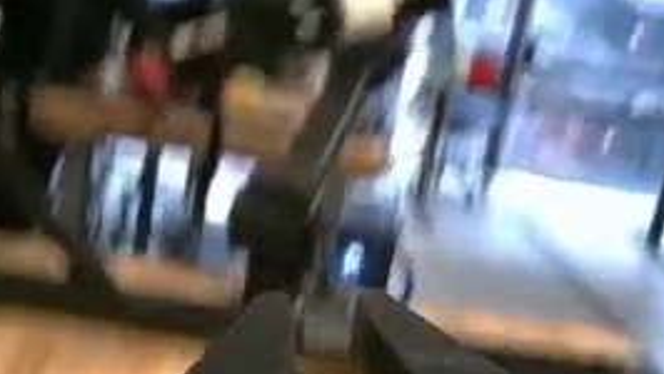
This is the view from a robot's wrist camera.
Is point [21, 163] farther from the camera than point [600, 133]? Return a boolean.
false
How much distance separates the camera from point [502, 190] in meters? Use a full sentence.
Point [502, 190] lies at roughly 4.39 metres from the camera.
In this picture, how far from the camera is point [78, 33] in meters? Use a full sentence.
Point [78, 33] sits 1.84 metres from the camera.
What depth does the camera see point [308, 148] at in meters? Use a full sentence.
Point [308, 148] is at a depth of 0.73 metres.
